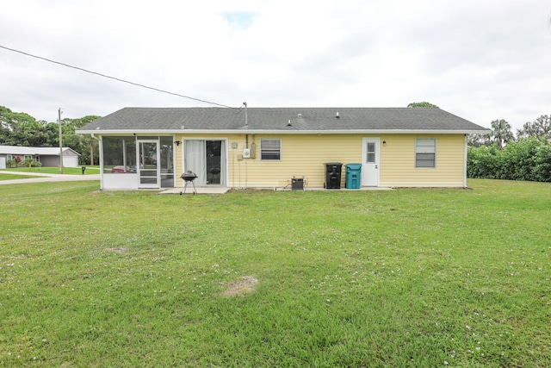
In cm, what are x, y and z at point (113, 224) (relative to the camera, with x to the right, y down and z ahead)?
(-325, 81, 585)

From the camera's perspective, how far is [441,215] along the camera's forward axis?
6531mm

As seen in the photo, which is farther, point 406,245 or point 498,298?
point 406,245

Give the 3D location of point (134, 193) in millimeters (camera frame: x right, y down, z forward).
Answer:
(-5153, 347, 10695)

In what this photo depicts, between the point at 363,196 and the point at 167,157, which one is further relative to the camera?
the point at 167,157

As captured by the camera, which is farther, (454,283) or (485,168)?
(485,168)

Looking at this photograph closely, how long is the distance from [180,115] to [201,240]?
10.3 meters

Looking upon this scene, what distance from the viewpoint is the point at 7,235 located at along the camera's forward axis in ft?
16.4

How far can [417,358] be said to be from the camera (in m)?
1.95

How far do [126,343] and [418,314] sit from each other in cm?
231

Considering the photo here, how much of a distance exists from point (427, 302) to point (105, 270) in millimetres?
3496

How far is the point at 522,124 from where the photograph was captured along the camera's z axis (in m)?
49.7

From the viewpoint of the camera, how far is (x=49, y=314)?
8.20 feet

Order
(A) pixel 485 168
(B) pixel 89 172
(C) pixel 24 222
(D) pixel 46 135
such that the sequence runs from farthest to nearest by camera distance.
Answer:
(D) pixel 46 135 → (B) pixel 89 172 → (A) pixel 485 168 → (C) pixel 24 222

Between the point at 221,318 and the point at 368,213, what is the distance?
5102mm

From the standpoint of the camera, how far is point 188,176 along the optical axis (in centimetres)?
1027

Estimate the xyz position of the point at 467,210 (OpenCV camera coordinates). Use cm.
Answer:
(457, 64, 697)

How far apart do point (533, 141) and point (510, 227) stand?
560 inches

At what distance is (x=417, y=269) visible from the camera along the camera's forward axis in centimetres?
338

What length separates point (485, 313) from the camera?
245 cm

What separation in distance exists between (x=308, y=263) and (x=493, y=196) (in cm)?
881

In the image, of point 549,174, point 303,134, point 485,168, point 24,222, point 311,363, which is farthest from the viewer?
point 485,168

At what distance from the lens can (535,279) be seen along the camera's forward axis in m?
3.04
